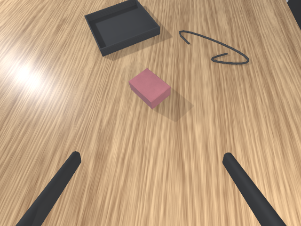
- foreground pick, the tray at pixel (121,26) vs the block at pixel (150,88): block
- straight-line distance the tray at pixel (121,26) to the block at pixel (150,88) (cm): 27.3
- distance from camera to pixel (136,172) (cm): 27.6
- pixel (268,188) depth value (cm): 24.7
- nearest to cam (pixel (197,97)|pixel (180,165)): pixel (180,165)
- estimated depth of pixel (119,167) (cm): 28.3
